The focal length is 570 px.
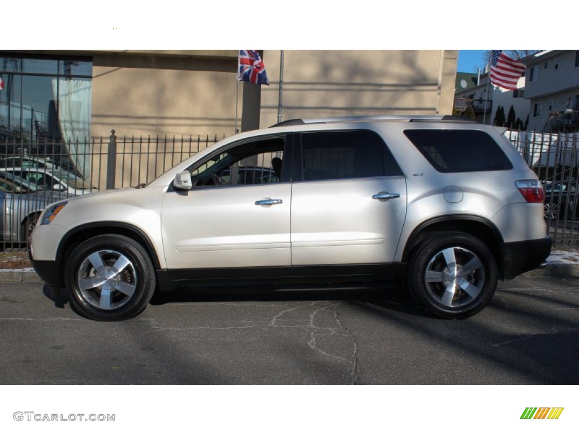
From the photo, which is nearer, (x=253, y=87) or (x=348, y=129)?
(x=348, y=129)

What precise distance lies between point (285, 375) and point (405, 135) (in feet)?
8.99

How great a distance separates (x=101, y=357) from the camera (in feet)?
15.2

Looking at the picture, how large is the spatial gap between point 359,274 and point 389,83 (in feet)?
31.8

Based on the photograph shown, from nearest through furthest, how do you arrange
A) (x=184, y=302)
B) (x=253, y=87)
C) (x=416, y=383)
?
1. (x=416, y=383)
2. (x=184, y=302)
3. (x=253, y=87)

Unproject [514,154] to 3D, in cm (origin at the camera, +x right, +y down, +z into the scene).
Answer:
(224, -62, 566)

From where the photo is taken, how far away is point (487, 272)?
5.46 m

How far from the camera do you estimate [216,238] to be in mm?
5469

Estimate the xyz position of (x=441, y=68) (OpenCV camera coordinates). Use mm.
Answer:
(3752, -3668, 14086)

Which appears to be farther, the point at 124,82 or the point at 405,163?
the point at 124,82

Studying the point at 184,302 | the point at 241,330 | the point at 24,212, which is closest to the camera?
the point at 241,330

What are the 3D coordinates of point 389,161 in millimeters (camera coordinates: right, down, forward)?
(984, -546, 5590)

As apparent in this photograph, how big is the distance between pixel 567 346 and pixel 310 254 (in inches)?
93.1

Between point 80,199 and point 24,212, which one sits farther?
point 24,212

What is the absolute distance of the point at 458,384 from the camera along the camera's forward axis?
13.2 feet

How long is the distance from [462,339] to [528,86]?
42397 millimetres

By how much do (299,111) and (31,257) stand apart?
9.79 metres

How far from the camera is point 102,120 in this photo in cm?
1736

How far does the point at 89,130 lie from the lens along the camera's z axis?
695 inches

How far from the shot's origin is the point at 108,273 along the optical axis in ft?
18.2

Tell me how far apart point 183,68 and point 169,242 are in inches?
500

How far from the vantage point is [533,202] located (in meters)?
5.51

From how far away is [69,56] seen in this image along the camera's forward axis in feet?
57.4
